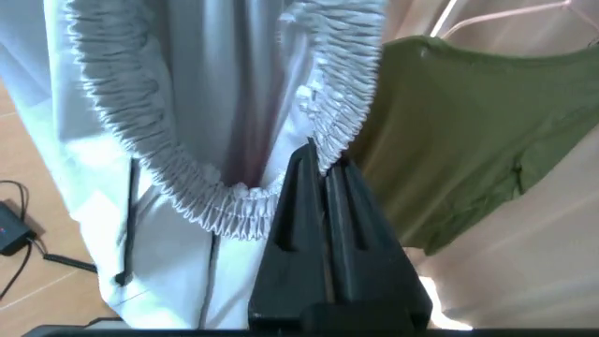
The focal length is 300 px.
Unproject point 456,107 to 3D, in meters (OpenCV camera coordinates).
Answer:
(0.235, -0.091, 0.446)

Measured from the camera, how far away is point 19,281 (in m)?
0.956

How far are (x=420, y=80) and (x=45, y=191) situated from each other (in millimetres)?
1345

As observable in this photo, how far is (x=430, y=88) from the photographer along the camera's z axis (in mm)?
414

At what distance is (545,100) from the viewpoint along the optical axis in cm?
46.4

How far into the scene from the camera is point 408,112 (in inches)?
17.84

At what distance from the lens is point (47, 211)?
43.03 inches

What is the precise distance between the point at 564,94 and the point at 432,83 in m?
0.226

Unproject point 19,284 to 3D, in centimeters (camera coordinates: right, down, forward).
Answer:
(-87.8, 36.5, 95.2)

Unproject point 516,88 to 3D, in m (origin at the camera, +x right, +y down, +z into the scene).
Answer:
(0.316, -0.116, 0.433)

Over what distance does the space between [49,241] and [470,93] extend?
1309 millimetres

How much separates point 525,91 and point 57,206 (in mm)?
1411

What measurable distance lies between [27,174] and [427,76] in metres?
1.427

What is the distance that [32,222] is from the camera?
106.1 centimetres

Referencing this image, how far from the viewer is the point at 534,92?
446 mm

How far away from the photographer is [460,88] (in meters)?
0.418

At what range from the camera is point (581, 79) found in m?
0.432

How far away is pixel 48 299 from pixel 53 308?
0.120 feet
